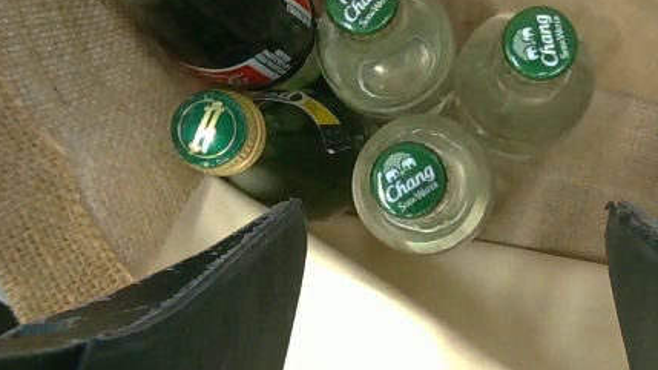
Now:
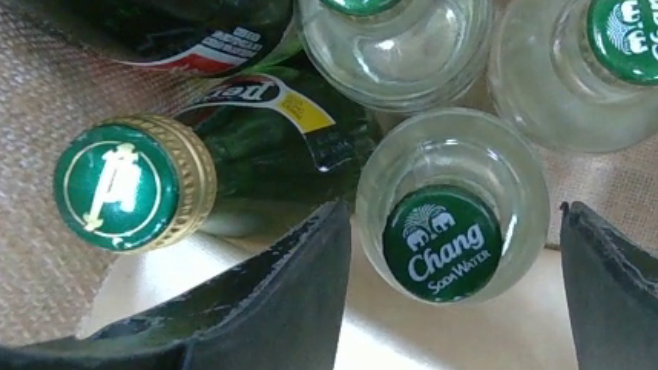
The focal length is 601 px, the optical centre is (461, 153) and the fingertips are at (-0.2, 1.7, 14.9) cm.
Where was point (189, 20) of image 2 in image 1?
[249, 41]
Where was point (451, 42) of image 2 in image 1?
[425, 70]
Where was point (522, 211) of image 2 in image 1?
[468, 173]
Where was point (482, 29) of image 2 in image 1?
[447, 62]
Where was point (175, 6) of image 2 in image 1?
[242, 31]
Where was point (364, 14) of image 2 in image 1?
[363, 35]
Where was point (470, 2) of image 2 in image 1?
[438, 40]
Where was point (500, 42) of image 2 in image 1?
[459, 70]
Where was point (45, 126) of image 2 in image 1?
[158, 100]
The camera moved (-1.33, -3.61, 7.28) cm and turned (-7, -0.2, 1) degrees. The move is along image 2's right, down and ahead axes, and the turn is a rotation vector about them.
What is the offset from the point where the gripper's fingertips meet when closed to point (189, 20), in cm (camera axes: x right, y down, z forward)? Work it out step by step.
Same point in image 1: (249, 41)
Lens distortion: small
With the camera's turn undone = (249, 41) rotated by (7, 0.2, -1) degrees = (242, -33)
Disparity in x = 242 - 189 = 53 px
Pixels from centre = 242 - 461 = -219 px
Depth = (focal length * move right - pixels from centre * move ahead) / disparity = (601 * (-1.33) - (-219) * 7.28) / 53 = (-799.33 - (-1594.32)) / 53 = 794.99 / 53 = 15.0 cm
Right of the camera = (x - centre x) * depth / focal length = (189 - 461) * 15.0 / 601 = -6.8 cm
Down from the camera = (y - centre y) * depth / focal length = (20 - 153) * 15.0 / 601 = -3.3 cm
Offset = (right, down, depth) - fingertips = (-6.8, -3.3, 15.0) - (-0.2, 1.7, 14.9) = (-6.6, -5.0, 0.1) cm
Between the fingers? no
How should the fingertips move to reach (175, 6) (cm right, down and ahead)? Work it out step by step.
Same point in image 1: (242, 31)
Lens distortion: small
With the camera's turn undone = (242, 31) rotated by (7, 0.2, -1) degrees = (234, -44)
Disparity in x = 234 - 175 = 59 px
Pixels from centre = 234 - 461 = -227 px
Depth = (focal length * move right - pixels from centre * move ahead) / disparity = (601 * (-1.33) - (-227) * 7.28) / 59 = (-799.33 - (-1652.56)) / 59 = 853.23 / 59 = 14.5 cm
Right of the camera = (x - centre x) * depth / focal length = (175 - 461) * 14.5 / 601 = -6.9 cm
Down from the camera = (y - centre y) * depth / focal length = (6 - 153) * 14.5 / 601 = -3.5 cm
Offset = (right, down, depth) - fingertips = (-6.9, -3.5, 14.5) - (-0.2, 1.7, 14.9) = (-6.7, -5.2, -0.4) cm
Between the fingers? no
